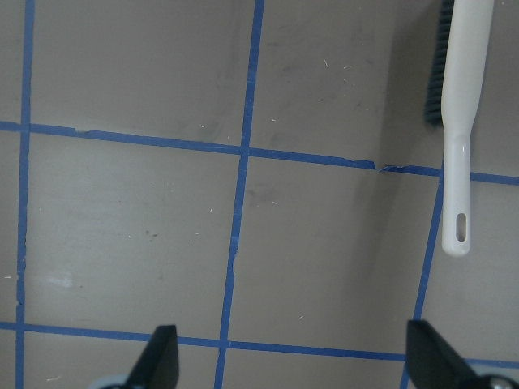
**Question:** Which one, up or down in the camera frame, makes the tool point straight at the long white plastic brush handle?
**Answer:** Up

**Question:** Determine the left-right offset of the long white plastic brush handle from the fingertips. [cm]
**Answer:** Right: 19.0 centimetres

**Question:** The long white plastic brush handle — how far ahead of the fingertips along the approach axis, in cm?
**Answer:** 22.7 centimetres

